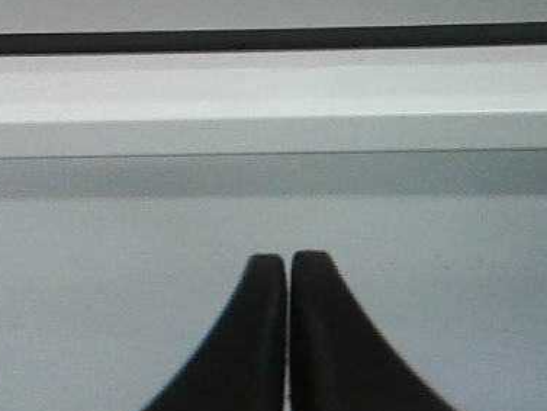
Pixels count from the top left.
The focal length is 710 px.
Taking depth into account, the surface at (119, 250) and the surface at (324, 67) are 13.6 cm apart.
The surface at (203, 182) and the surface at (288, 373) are 23.5 cm apart.
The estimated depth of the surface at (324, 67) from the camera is 34.4 cm.
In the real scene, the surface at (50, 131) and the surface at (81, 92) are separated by 2.8 cm, point to point.
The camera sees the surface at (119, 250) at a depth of 36.3 cm.
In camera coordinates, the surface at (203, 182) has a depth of 33.5 cm.
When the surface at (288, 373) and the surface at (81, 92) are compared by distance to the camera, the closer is the surface at (288, 373).
